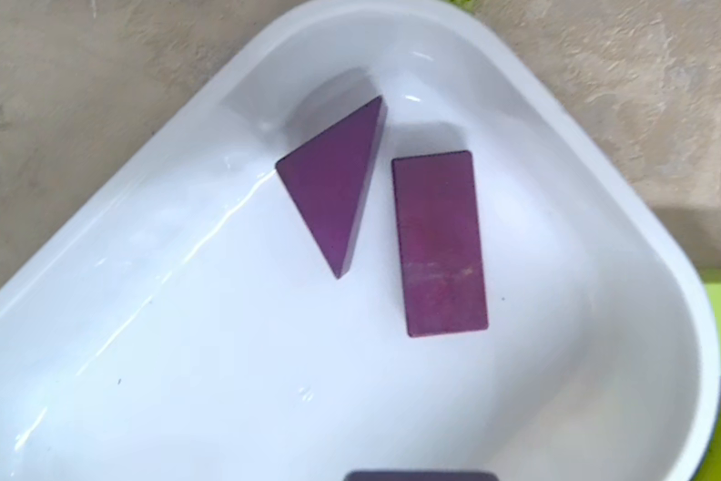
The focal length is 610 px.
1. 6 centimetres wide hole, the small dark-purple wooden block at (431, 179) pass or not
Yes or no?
Yes
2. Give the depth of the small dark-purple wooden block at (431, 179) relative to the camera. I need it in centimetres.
The depth is 20.8 centimetres.
